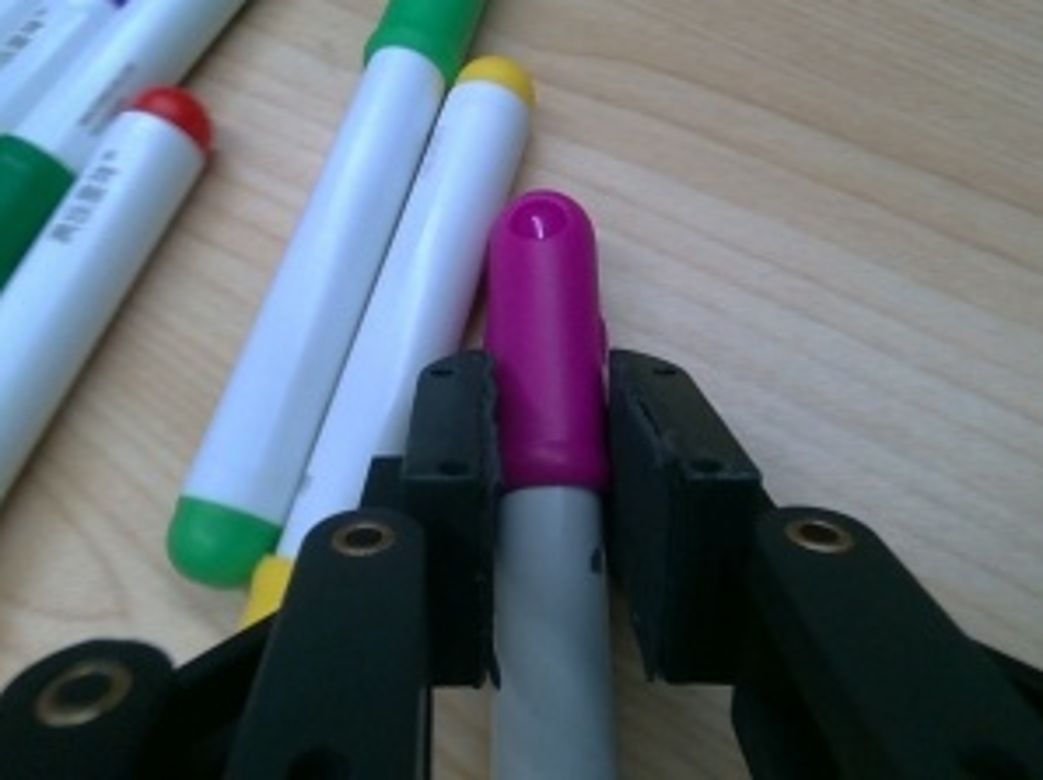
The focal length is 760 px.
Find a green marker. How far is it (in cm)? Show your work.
Position in the image: (330, 271)
Opposite edges: (290, 238), (375, 271)
Apparent size = sqrt((375 - 290)**2 + (271 - 238)**2) = 91 px
Actual size ~ 1.5 cm
Distance from the camera = focal length * actual size / apparent size = 760 * 1.5 / 91 = 12.5 cm
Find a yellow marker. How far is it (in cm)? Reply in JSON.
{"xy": [418, 299], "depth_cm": 11.7}
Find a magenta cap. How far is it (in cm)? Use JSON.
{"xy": [547, 337], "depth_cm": 9.3}
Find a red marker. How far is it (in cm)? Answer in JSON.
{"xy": [8, 396], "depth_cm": 11.2}
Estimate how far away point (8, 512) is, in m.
0.116
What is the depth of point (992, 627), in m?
0.104
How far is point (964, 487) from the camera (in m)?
0.111
